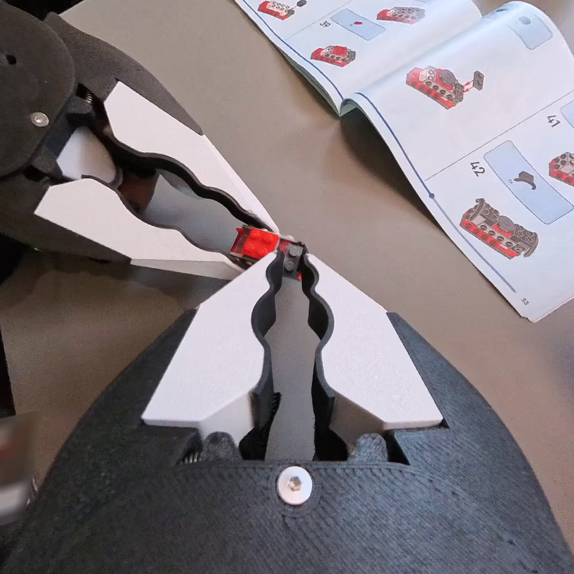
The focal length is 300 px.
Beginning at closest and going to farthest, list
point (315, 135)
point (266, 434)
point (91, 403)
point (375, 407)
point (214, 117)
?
1. point (375, 407)
2. point (266, 434)
3. point (91, 403)
4. point (315, 135)
5. point (214, 117)

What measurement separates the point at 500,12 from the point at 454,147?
0.322ft

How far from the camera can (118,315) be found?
20.2cm

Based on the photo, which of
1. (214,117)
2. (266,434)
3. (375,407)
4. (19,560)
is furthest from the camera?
(214,117)

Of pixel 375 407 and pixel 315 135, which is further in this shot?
pixel 315 135

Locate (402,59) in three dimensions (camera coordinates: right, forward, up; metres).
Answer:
(0.084, 0.210, 0.165)

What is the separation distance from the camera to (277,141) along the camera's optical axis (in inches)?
8.70

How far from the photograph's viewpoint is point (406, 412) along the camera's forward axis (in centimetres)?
6.6

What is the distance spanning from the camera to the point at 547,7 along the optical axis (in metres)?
0.209

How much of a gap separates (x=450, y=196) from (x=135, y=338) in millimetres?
218

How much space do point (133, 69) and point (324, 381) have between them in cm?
16.1

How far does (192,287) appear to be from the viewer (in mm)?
198

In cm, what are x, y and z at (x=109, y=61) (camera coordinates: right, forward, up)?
(-7.9, 13.4, 10.1)

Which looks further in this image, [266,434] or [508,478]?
[266,434]

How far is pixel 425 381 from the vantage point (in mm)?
73

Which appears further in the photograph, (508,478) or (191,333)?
(191,333)

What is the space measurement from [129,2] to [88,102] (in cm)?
28.8

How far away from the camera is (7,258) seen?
22.5cm

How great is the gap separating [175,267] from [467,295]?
15.8 centimetres

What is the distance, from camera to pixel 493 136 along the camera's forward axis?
17.8 centimetres

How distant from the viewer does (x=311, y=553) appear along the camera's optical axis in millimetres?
44

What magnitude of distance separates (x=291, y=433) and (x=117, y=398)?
11.3cm

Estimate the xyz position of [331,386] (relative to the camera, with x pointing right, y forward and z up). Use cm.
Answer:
(1.1, 7.2, -2.4)
